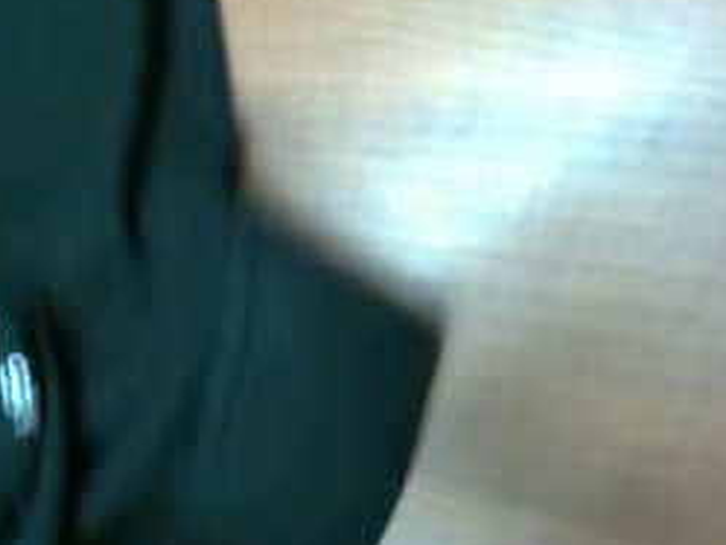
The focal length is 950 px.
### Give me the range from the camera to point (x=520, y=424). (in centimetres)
Roughly 27.4 centimetres.

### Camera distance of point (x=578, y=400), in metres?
Roughly 0.271 metres.

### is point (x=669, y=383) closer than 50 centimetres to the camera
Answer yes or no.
Yes.

